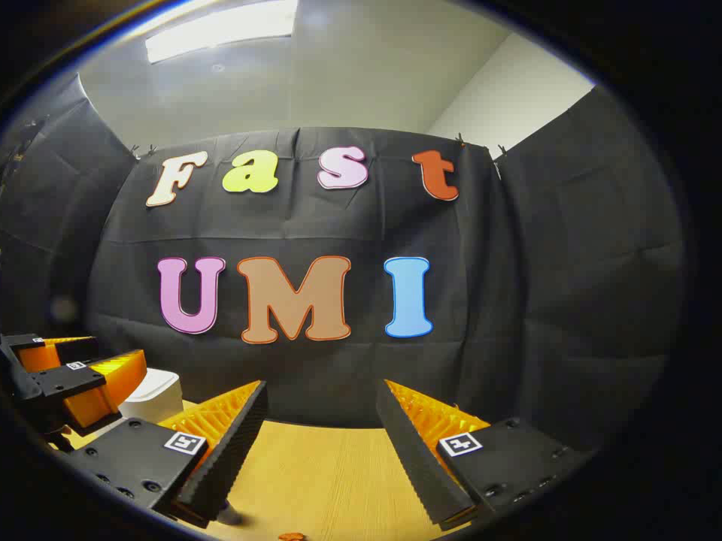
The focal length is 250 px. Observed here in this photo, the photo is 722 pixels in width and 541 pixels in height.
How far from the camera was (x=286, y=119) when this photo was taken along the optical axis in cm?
166.1

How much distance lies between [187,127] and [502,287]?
248.8 centimetres

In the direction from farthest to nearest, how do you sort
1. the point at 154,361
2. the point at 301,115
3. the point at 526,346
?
the point at 301,115 → the point at 526,346 → the point at 154,361

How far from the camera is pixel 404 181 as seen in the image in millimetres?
851

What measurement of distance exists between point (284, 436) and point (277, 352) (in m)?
0.31

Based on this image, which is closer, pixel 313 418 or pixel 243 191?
pixel 313 418

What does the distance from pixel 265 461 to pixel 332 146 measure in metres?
1.21

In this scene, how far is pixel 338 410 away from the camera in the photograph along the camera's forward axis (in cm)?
67.0

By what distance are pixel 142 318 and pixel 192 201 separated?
1.780 ft

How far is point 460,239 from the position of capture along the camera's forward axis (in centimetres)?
81.3

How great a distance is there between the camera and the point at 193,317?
675 millimetres

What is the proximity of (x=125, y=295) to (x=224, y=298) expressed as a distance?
1.382 feet

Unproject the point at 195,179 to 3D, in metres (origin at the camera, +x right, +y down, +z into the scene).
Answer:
(-0.649, -0.454, 0.785)

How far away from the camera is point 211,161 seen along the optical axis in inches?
32.41

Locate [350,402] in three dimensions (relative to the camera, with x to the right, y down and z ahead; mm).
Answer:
(-16, 467, 678)

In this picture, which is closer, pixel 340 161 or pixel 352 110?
pixel 340 161

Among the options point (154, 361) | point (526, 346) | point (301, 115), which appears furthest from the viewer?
point (301, 115)

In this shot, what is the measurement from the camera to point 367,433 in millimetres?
595

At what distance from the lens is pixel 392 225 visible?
31.69 inches

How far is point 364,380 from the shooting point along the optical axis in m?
0.69

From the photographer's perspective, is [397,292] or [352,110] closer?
[397,292]

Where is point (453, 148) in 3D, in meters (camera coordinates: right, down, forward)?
(0.437, -0.620, 0.932)

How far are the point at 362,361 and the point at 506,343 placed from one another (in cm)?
52.7
